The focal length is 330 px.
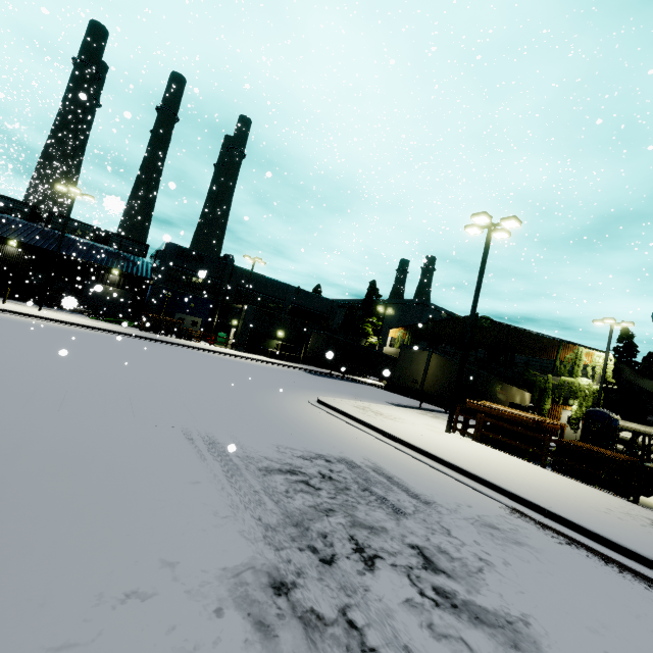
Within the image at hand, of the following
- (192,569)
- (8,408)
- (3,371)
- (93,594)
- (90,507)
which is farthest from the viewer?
(3,371)

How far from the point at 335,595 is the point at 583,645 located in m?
2.88

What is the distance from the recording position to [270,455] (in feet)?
23.7

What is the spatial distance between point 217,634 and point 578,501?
31.8 feet

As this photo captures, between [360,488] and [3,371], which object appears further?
[3,371]

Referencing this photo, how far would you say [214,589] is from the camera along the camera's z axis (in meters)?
3.19

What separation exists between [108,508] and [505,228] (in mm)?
16866

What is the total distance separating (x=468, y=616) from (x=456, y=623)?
272 mm

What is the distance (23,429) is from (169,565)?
428 cm

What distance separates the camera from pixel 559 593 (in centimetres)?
459

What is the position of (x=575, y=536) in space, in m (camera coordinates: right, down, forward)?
(5.08, 4.27, 6.65)

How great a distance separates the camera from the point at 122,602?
2.83m

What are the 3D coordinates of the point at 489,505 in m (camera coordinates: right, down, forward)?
(3.69, 4.06, 7.41)

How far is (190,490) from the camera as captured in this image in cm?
493

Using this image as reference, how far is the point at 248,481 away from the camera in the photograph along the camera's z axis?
571 cm

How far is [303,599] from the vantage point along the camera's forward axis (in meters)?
3.33

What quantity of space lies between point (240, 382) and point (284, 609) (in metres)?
13.7

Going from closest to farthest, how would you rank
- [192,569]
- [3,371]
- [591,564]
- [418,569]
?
1. [192,569]
2. [418,569]
3. [591,564]
4. [3,371]

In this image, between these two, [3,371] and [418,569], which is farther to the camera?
[3,371]

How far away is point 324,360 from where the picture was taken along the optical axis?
102 ft

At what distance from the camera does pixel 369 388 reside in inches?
1248

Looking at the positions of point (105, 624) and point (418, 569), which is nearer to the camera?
point (105, 624)

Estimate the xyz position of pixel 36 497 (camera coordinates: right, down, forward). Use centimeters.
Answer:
(-347, 204, 391)
